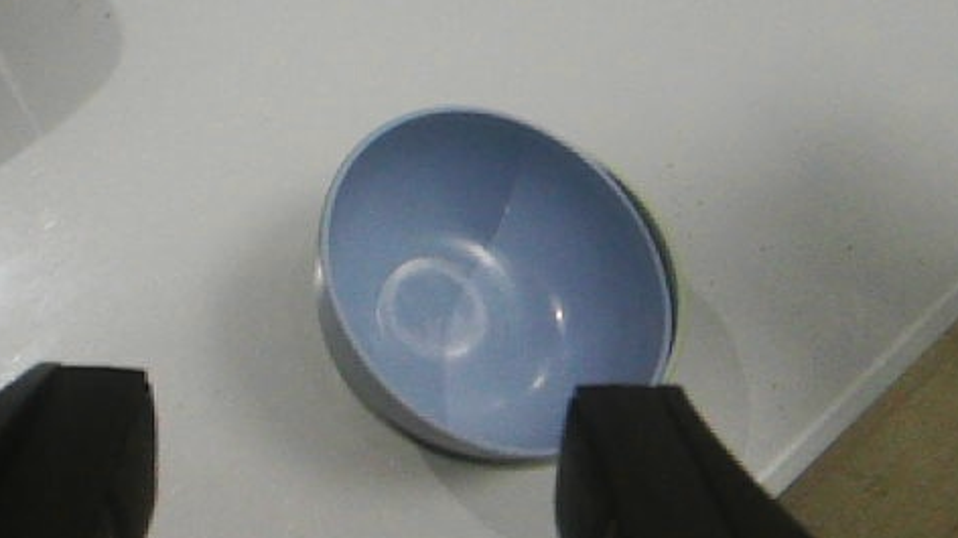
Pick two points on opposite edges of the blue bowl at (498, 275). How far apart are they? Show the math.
True span ≈ 13.3 cm
Opposite edges: (319, 285), (672, 285)
Span in pixels = 672 − 319 = 353 px
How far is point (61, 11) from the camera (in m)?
0.491
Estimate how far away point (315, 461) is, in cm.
39.9
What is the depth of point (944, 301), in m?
0.428
